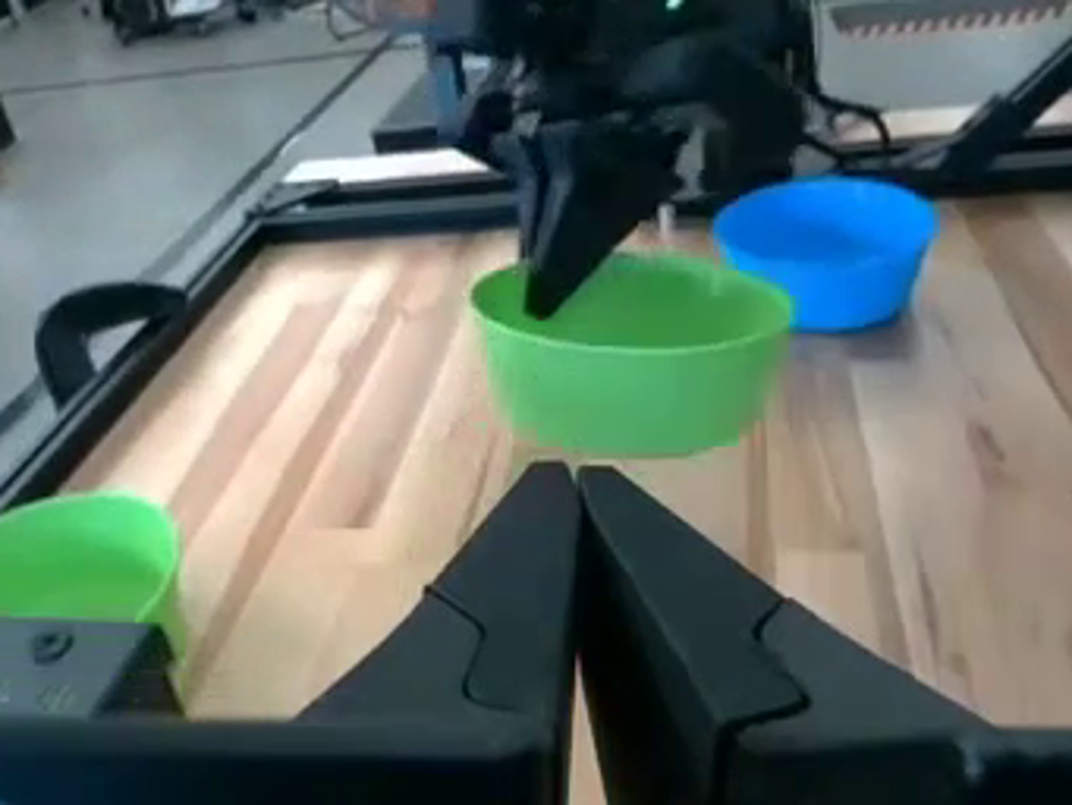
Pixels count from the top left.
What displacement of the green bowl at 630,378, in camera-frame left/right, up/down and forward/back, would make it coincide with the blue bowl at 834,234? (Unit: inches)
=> right: 6.3 inches, up: 3.1 inches, forward: 10.4 inches
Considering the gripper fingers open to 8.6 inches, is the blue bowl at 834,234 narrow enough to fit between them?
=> yep
